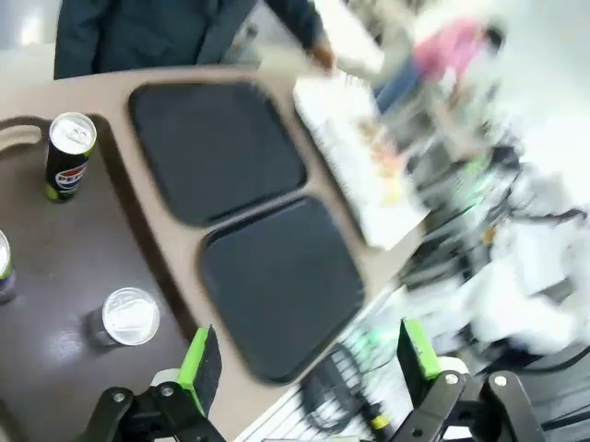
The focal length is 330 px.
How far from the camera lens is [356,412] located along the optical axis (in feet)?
2.464

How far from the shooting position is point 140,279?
1.280 ft

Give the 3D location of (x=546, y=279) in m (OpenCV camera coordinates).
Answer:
(1.476, 0.316, 1.552)

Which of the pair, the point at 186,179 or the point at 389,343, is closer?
the point at 186,179

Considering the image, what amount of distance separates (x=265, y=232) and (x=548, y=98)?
3.760 m

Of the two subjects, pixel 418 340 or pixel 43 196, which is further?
pixel 43 196

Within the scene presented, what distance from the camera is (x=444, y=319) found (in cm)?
79.3

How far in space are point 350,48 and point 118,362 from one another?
1.309 metres

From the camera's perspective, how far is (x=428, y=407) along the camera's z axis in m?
0.077

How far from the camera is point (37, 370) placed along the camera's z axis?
0.261 meters

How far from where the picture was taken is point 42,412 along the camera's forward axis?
0.804 ft

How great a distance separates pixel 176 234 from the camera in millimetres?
451

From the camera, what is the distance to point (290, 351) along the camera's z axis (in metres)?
0.512

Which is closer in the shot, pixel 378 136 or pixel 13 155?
pixel 13 155

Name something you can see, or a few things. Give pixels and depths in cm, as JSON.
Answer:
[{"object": "cans", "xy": [68, 157], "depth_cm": 26.9}]

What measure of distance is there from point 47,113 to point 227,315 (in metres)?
0.394

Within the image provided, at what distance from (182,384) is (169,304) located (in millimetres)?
335

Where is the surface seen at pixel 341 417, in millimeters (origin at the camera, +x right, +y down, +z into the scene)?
(113, 464, 712)
